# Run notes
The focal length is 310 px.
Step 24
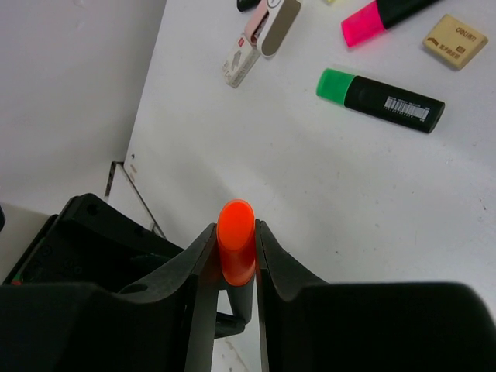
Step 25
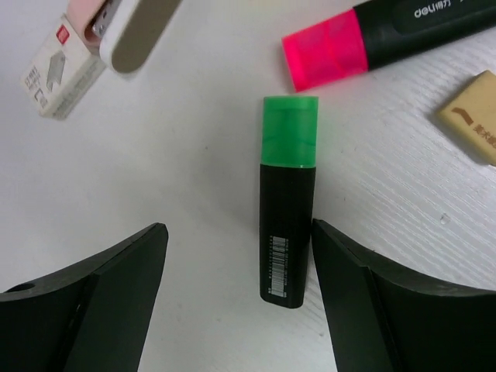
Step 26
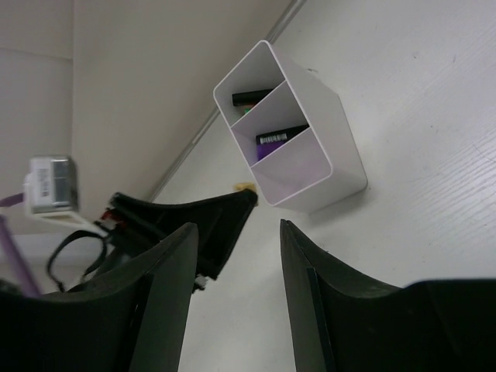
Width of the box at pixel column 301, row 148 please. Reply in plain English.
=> It's about 14.2 centimeters across.
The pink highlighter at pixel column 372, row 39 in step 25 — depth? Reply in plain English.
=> Close to 12.1 centimeters.
